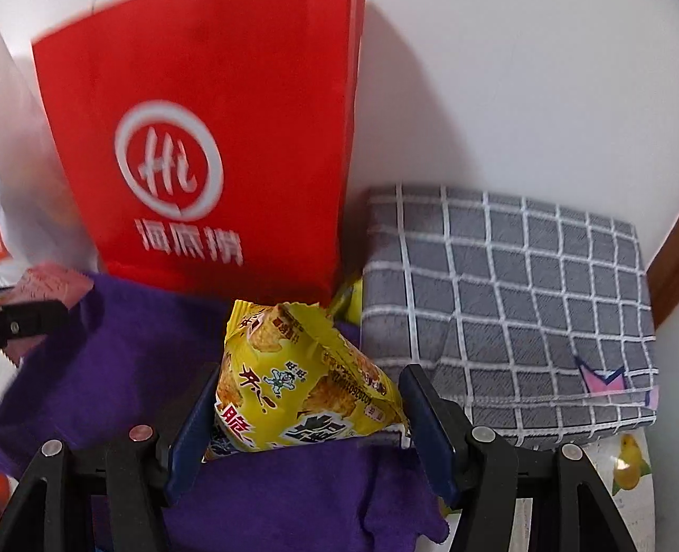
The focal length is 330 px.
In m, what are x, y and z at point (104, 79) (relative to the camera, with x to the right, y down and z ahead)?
(-0.140, -0.123, 0.133)

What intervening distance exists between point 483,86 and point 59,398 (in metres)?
0.457

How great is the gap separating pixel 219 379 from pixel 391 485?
0.145 m

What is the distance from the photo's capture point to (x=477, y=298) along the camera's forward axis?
24.5 centimetres

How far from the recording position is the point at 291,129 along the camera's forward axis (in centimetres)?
16.1

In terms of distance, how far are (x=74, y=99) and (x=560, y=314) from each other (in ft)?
1.392

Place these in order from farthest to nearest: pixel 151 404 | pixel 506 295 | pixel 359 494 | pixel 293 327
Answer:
pixel 506 295, pixel 151 404, pixel 359 494, pixel 293 327

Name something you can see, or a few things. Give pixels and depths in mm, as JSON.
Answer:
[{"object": "pink packet", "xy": [43, 288], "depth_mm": 135}, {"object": "folded grey checked cloth", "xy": [508, 306], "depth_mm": 244}, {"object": "purple cloth", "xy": [286, 517], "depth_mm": 164}, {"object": "puffy yellow snack bag", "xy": [302, 385], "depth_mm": 83}, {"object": "red bag", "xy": [212, 137], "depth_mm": 164}]

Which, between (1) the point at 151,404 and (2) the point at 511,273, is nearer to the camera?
(1) the point at 151,404

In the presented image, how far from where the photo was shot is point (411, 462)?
17.5 cm

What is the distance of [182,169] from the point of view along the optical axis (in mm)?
178

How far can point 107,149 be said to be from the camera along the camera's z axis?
0.169m

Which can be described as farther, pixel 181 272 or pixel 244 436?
pixel 181 272

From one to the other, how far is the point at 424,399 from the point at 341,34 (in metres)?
0.157

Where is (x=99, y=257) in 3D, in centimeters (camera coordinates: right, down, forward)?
(-25.1, -2.1, 27.4)

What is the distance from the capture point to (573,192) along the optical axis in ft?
0.901

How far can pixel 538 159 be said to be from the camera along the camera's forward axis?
0.261 m

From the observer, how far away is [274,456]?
7.71 inches
